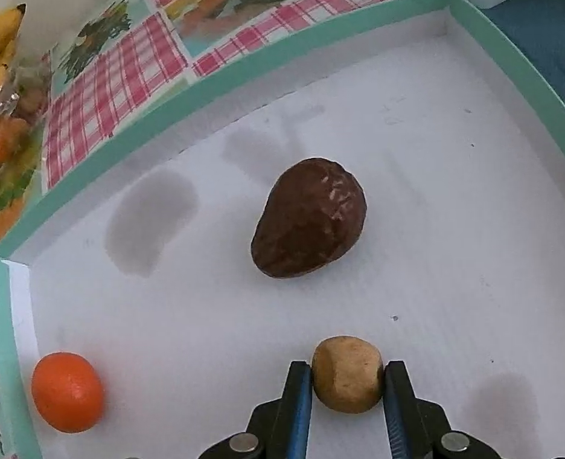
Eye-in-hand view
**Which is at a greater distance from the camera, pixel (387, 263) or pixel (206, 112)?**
pixel (206, 112)

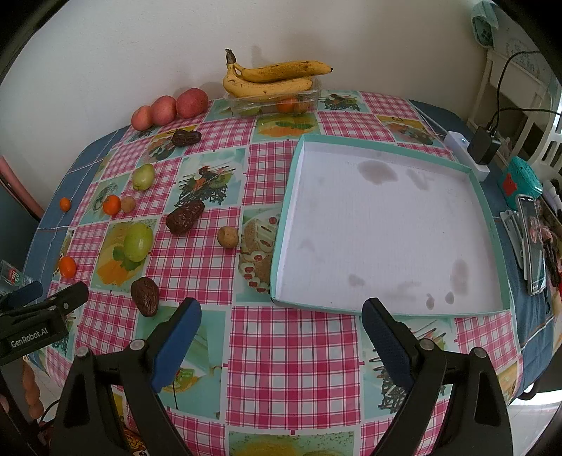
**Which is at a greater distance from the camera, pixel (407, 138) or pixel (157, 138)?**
pixel (157, 138)

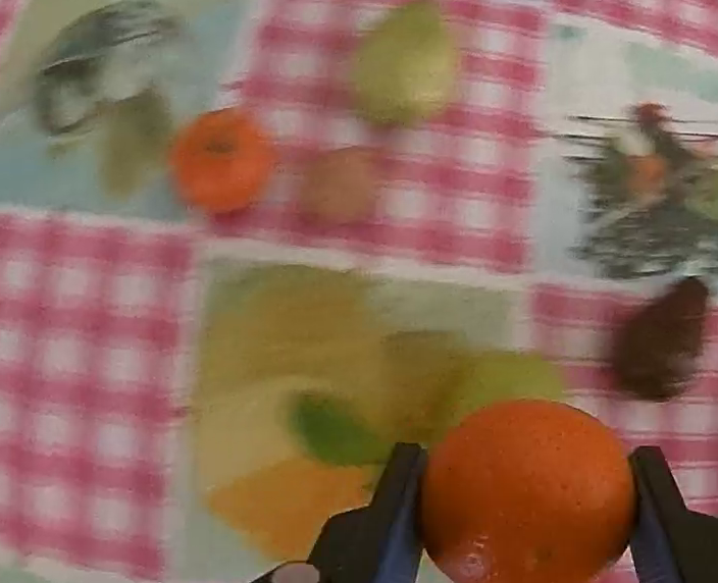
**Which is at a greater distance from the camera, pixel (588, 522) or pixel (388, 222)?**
pixel (388, 222)

